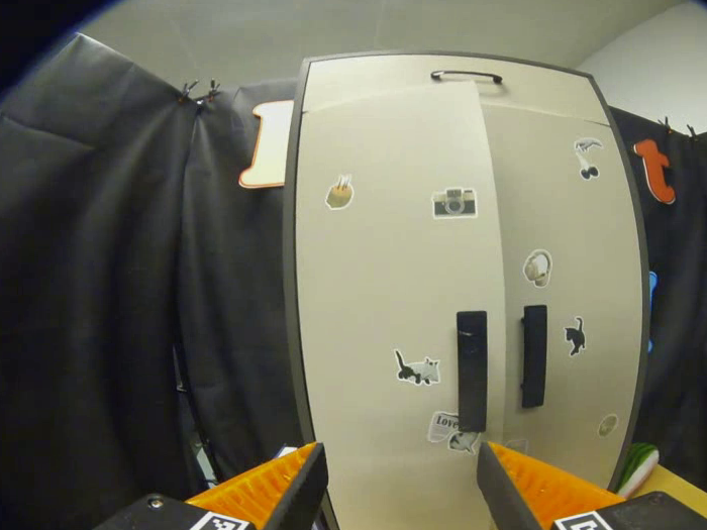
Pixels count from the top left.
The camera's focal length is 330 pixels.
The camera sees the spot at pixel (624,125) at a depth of 672 mm.
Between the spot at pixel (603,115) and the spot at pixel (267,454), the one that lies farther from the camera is the spot at pixel (267,454).
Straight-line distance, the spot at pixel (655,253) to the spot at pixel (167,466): 1424 mm.
